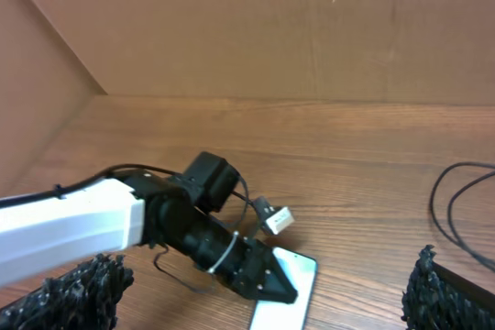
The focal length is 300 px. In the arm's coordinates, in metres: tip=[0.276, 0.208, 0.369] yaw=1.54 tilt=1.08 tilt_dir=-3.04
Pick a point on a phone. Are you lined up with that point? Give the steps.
Phone: at (275, 315)
Going straight down, the gripper lands: below the picture
Error right in the picture: about -0.077 m
Error up in the picture: about 0.046 m
Picture right, in the arm's axes = (cos(yaw), sin(yaw)) = (cos(1.54), sin(1.54)) = (0.031, 1.000)
Picture up, in the arm's axes = (-sin(yaw), cos(yaw)) = (-1.000, 0.031)
Move = error right * picture right + error up * picture up = -0.077 * (0.031, 1.000) + 0.046 * (-1.000, 0.031) = (-0.048, -0.076) m
Target = tip + move = (0.276, 0.208) + (-0.048, -0.076) = (0.228, 0.132) m
Length of the move = sqrt((-0.048)^2 + (-0.076)^2) = 0.090 m
Lined up (within 0.02 m)? 0.090 >= 0.02, so no
